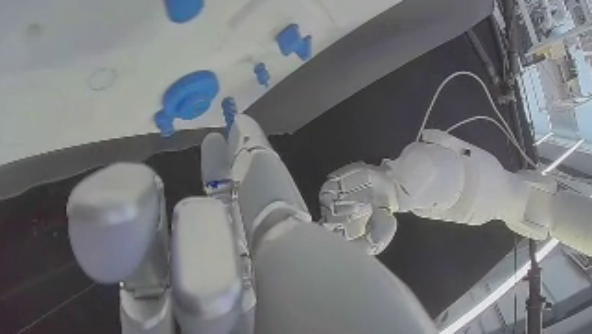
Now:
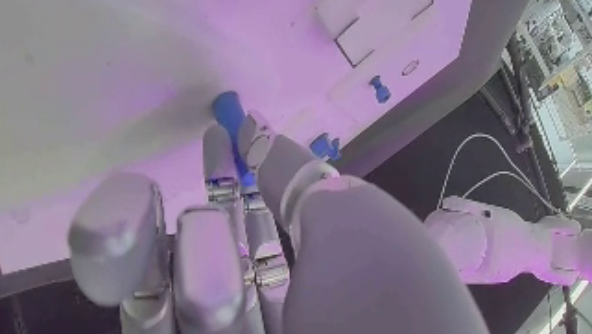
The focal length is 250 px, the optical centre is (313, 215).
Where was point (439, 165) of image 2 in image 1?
[418, 100]
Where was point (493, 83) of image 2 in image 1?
[481, 28]
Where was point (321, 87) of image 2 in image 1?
out of view
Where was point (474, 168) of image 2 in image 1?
[458, 107]
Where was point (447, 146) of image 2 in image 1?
[427, 83]
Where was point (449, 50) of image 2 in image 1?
out of view
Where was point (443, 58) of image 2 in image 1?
out of view
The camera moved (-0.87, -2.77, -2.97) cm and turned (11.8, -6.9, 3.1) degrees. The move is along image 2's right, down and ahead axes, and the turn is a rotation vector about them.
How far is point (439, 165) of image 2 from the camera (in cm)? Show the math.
In image 1: (418, 100)
Lens distortion: too large to triangulate
Estimated depth ≈ 70.3 cm
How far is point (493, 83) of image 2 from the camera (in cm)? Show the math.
In image 1: (481, 28)
Lens distortion: too large to triangulate
Estimated depth ≈ 63.2 cm
